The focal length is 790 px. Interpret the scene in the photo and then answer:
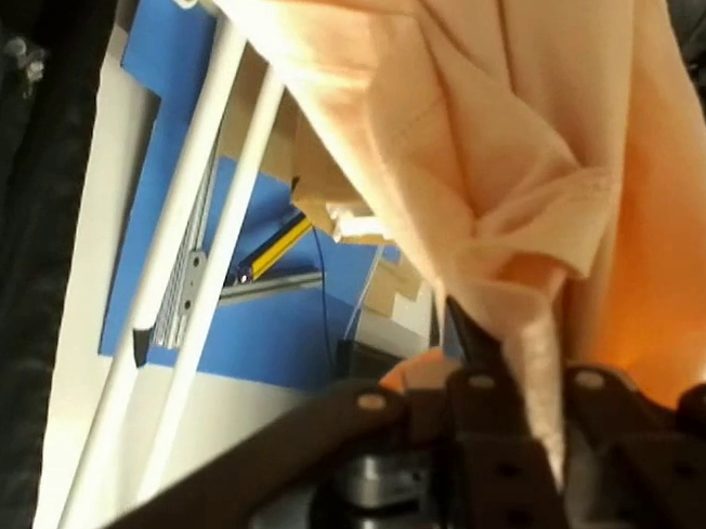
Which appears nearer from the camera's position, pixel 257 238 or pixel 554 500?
pixel 554 500

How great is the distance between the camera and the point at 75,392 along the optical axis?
119.0 centimetres

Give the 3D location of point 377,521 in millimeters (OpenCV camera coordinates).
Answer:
(4, 39, 123)

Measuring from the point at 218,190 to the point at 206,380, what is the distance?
0.393 metres

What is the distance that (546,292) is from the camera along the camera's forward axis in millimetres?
145

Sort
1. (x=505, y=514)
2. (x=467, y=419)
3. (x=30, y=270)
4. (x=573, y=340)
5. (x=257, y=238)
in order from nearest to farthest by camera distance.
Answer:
(x=505, y=514) → (x=467, y=419) → (x=573, y=340) → (x=30, y=270) → (x=257, y=238)

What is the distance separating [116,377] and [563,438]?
0.865 m

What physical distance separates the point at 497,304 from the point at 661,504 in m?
0.056

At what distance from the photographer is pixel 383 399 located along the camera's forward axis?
0.120m

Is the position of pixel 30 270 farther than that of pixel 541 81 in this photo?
Yes

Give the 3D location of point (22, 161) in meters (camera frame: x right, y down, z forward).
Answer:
(-0.323, -0.101, 0.772)

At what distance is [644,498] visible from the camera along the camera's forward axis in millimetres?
96

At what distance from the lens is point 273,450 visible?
0.355 ft

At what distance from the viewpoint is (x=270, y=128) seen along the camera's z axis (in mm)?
1169

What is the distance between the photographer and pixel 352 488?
11.7cm

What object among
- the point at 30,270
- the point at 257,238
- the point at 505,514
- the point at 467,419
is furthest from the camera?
the point at 257,238

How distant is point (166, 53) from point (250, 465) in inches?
51.14

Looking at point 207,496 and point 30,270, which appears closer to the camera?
point 207,496

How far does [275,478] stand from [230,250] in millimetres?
1096

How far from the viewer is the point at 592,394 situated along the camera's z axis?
12.4 cm

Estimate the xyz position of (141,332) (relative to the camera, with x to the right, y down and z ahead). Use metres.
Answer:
(-0.249, 0.080, 0.934)

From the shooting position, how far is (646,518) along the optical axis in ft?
0.312

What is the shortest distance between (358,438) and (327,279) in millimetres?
1766
